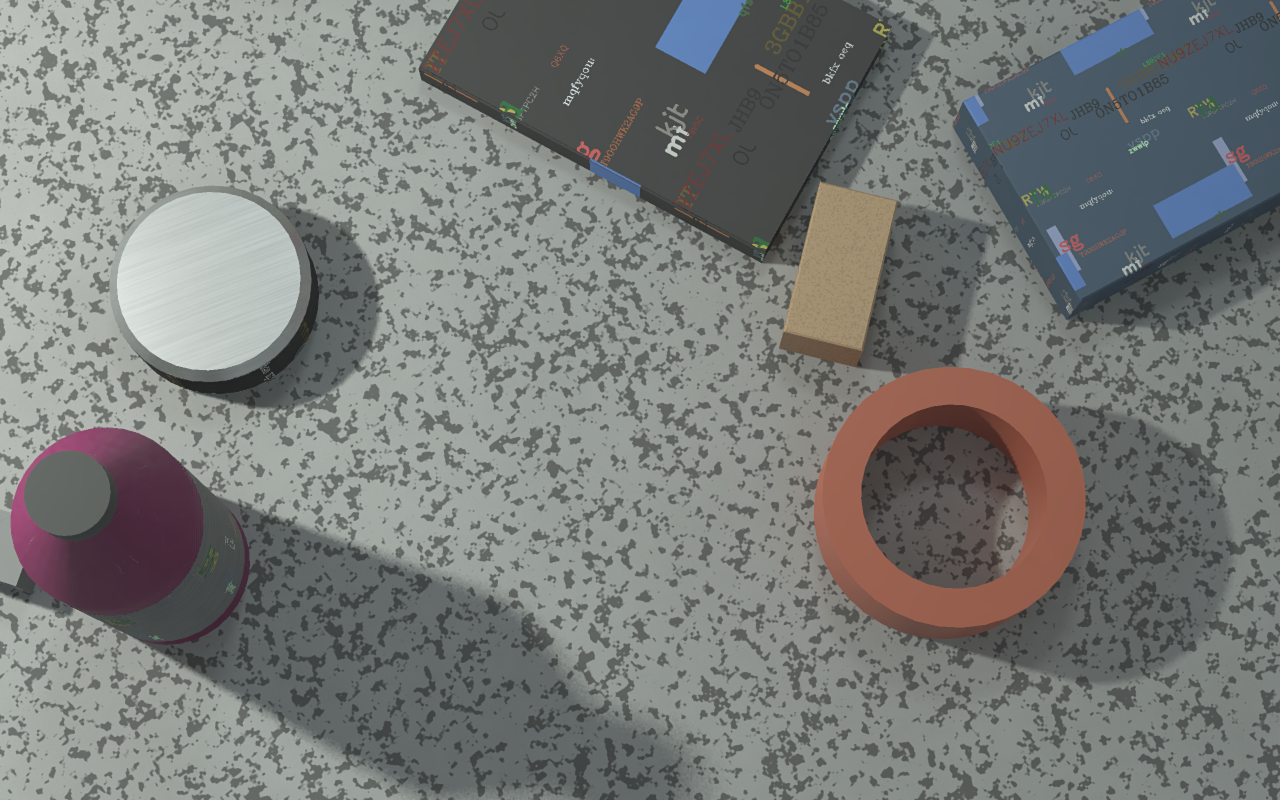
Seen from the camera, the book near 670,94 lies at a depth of one hundred seven centimetres.
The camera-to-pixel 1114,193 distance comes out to one hundred four centimetres.
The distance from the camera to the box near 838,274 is one hundred four centimetres.
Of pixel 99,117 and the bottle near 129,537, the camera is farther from pixel 99,117.
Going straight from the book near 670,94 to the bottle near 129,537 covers thirty-three centimetres.
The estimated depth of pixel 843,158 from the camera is one hundred eight centimetres.
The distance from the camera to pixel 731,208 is one hundred six centimetres.
